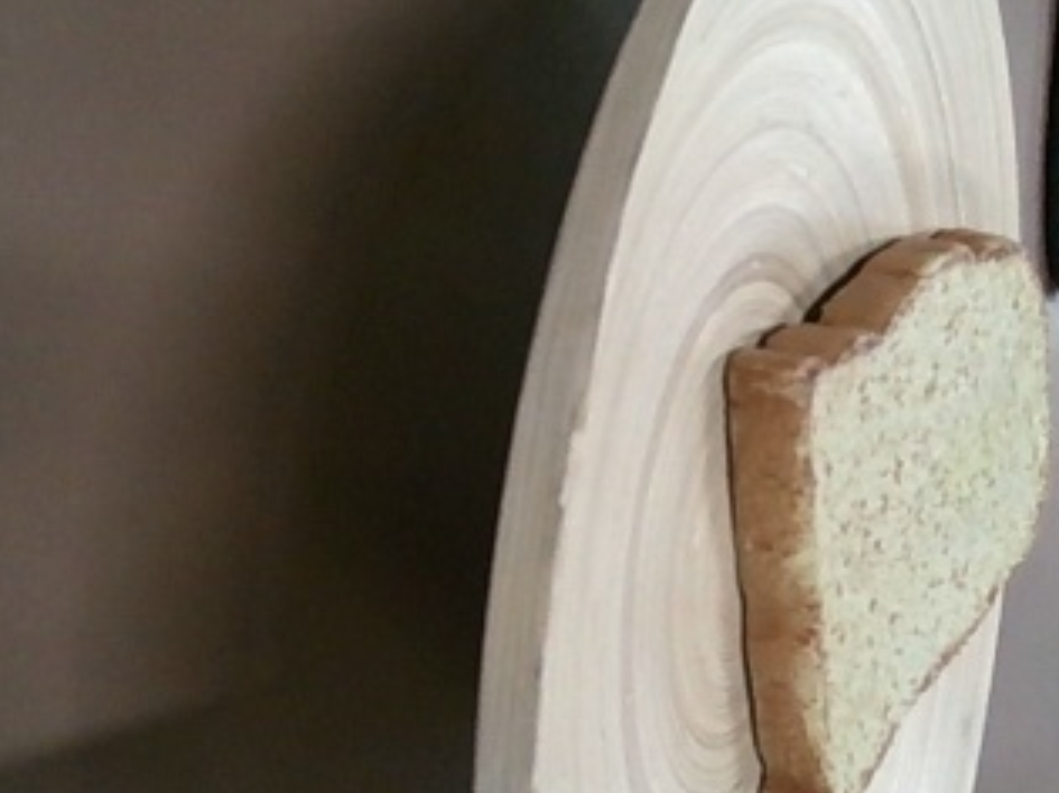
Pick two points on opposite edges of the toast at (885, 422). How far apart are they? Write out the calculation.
Physical size ≈ 12.2 cm
Endpoints: (885, 243), (885, 754)
Size in the image = 754 - 243 = 511 px
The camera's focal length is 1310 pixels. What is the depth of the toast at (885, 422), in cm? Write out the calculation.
Distance = focal length × physical size / size in the image = 1310 × 12.2 / 511 = 31.3 cm
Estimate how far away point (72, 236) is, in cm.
18.2
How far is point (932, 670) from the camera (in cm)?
33.4
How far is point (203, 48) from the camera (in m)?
0.198
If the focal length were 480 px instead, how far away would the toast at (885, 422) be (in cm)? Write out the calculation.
Distance = focal length × physical size / size in the image = 480 × 12.2 / 511 = 11.5 cm
